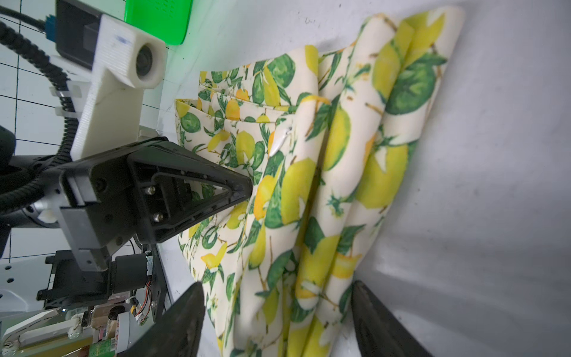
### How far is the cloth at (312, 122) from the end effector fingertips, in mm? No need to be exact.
74 mm

